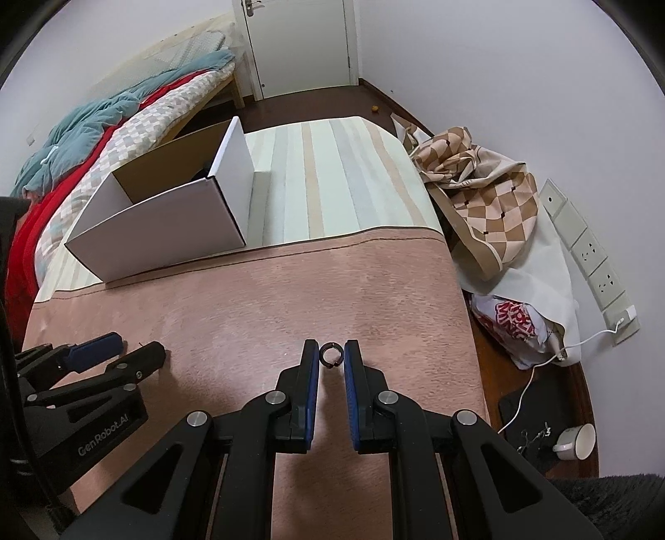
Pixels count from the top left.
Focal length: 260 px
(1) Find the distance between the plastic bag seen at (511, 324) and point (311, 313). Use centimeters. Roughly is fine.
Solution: 45 centimeters
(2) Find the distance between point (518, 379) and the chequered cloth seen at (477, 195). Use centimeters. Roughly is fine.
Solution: 48 centimeters
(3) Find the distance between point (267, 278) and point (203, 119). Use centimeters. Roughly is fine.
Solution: 236 centimeters
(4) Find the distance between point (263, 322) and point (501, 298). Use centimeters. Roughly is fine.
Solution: 52 centimeters
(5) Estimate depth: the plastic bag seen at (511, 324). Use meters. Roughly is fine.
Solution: 0.41 meters
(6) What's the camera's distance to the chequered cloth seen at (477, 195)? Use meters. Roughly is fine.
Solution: 0.55 meters
